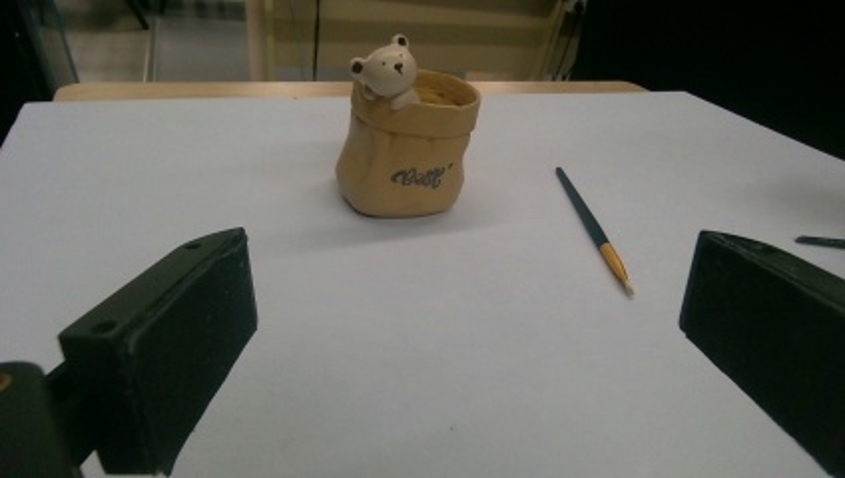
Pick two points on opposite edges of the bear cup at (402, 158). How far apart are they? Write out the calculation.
Actual span ~ 10.2 cm
Edges: (390, 215), (422, 69)
Apparent span = sqrt((422 - 390)**2 + (215 - 69)**2) = 149 px
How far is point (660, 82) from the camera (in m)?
1.311
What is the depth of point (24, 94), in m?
1.075
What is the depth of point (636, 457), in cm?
17.7
